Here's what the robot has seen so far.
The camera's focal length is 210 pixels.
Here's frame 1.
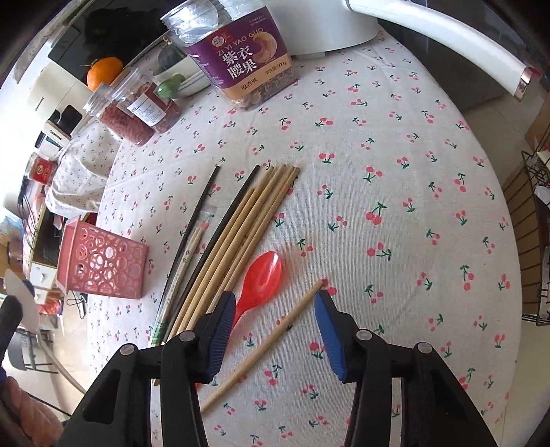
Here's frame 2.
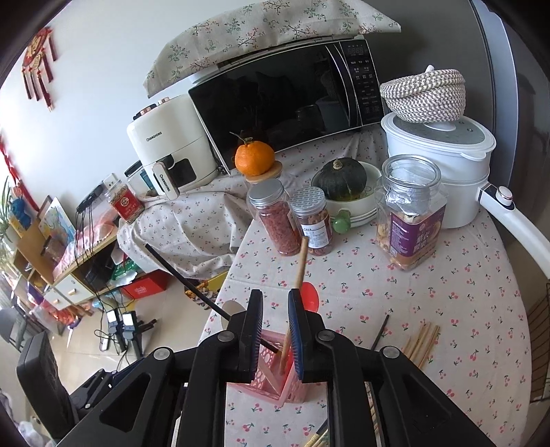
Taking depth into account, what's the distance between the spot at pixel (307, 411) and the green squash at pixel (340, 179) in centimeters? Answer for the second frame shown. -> approximately 39.6 centimetres
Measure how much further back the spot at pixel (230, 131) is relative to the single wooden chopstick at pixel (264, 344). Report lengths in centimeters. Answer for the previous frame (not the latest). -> approximately 8.0 centimetres
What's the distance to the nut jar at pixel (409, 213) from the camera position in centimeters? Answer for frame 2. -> approximately 24.6 centimetres
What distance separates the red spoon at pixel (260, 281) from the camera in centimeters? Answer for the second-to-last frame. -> approximately 16.4 centimetres
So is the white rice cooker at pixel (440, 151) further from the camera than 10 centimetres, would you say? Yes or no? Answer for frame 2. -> yes
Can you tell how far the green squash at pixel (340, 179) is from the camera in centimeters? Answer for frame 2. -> approximately 39.0 centimetres
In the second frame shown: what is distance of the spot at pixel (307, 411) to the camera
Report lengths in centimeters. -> approximately 20.4 centimetres
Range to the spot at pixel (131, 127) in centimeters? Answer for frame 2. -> approximately 43.4 centimetres
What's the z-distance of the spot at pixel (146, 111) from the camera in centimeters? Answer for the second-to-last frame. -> approximately 23.8 centimetres
